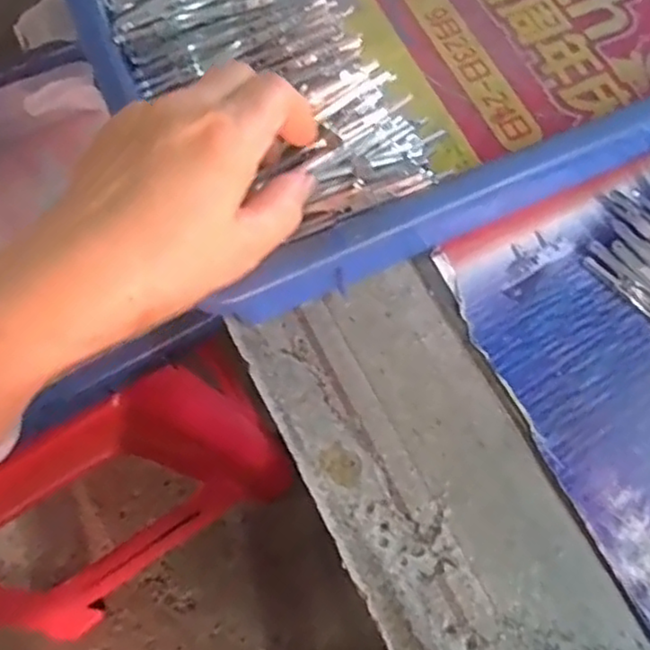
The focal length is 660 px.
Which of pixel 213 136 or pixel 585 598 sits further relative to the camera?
pixel 585 598

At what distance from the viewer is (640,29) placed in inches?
15.63

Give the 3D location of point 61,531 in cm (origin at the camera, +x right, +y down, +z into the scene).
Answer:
(-36.2, 28.4, 99.8)

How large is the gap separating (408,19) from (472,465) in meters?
0.28

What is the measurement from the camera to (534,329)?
33.9 cm

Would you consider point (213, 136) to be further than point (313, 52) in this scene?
No

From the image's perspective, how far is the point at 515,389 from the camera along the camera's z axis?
330 millimetres

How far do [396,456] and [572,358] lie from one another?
10.3cm

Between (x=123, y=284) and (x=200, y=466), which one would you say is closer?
(x=123, y=284)

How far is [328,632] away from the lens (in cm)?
91.1

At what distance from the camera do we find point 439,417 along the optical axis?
1.083ft

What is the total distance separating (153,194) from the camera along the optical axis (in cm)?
23.3

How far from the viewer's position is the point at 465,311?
0.34 meters

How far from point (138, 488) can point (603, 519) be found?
819mm

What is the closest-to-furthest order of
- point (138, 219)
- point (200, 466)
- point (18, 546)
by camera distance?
point (138, 219) → point (200, 466) → point (18, 546)

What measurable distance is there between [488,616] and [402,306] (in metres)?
0.15

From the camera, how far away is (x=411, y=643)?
0.30 meters

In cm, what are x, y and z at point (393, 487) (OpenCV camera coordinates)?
(3.4, 7.6, 32.0)

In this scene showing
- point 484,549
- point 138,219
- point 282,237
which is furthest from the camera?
point 484,549

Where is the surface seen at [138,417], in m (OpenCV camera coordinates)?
(-0.148, 0.073, 0.564)

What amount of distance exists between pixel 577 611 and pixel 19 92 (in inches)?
21.80

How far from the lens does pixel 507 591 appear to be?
0.30 meters

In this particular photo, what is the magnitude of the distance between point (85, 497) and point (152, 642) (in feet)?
0.72
